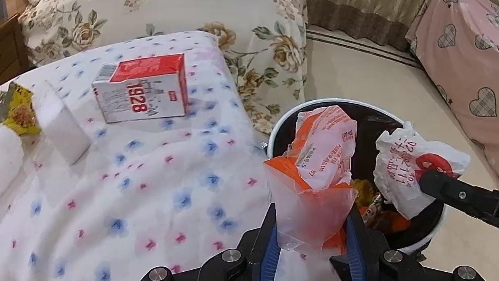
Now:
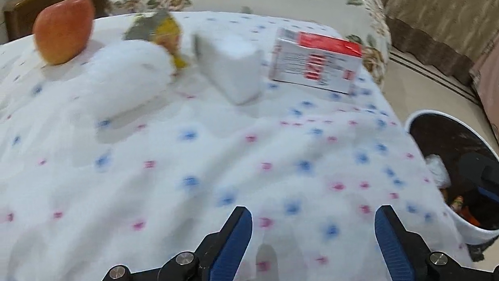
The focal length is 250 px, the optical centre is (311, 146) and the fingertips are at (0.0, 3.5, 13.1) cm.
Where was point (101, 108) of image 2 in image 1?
out of view
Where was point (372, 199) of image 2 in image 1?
[187, 255]
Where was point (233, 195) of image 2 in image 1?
[63, 265]
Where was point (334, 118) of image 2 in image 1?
[150, 158]
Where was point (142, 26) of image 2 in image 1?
[4, 102]
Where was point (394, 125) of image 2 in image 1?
[233, 144]
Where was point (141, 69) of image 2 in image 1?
out of view
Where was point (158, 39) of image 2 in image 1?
[14, 113]
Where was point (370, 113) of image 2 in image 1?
[204, 134]
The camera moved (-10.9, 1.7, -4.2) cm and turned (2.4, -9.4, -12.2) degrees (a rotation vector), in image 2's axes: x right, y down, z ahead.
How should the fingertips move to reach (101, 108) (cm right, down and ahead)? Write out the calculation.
Same point in image 1: out of view, so can't triangulate
Depth by eye ≈ 13.9 cm
Right of the camera ≈ -16.1 cm
Down from the camera ≈ -2.9 cm
From the fingertips = (right, down, depth) - fingertips = (-16.1, -2.9, 13.9) - (0.0, 3.5, 13.1) = (-16.1, -6.4, 0.8) cm
Between the fingers? no
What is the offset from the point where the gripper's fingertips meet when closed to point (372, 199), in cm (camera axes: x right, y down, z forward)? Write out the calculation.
Same point in image 1: (187, 255)
Lens distortion: too large to triangulate
Depth by eye ≈ 17.5 cm
Right of the camera ≈ 4.4 cm
Down from the camera ≈ 3.8 cm
From the fingertips = (right, down, depth) - fingertips = (4.4, 3.8, 17.5) - (0.0, 3.5, 13.1) = (4.4, 0.3, 4.4) cm
Between the fingers? no
